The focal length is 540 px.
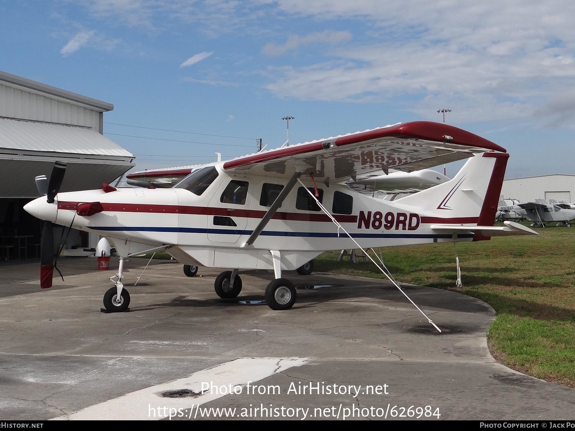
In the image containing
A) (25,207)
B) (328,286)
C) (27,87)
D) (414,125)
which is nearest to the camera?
(414,125)

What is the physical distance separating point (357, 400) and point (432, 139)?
151 inches

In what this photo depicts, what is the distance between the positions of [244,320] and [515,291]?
20.6 ft

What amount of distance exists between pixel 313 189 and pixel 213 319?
362cm

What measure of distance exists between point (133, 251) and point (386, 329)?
4786mm

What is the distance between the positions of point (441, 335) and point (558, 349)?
160cm

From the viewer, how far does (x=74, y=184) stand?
21.6 meters

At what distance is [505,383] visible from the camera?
522 centimetres

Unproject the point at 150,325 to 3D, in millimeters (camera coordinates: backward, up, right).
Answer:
(-8677, -1757, -2185)

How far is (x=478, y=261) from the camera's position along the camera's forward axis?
19.3 metres

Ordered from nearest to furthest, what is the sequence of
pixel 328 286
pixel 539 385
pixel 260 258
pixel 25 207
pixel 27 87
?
pixel 539 385, pixel 25 207, pixel 260 258, pixel 328 286, pixel 27 87

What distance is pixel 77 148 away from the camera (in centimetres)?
2081

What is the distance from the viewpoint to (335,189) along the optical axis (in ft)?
38.0

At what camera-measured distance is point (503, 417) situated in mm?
4248

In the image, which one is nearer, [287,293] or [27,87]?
[287,293]

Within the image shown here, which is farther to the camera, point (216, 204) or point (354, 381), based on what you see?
point (216, 204)

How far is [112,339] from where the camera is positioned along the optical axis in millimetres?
7641

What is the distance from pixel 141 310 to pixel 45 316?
64.1 inches

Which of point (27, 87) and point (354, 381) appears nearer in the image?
point (354, 381)

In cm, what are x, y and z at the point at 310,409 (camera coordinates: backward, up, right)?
(-451, -161, 19)

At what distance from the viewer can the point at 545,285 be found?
503 inches

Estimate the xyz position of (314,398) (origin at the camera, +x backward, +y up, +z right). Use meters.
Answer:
(-4.77, -1.62, 0.24)

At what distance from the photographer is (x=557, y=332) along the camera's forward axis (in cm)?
753
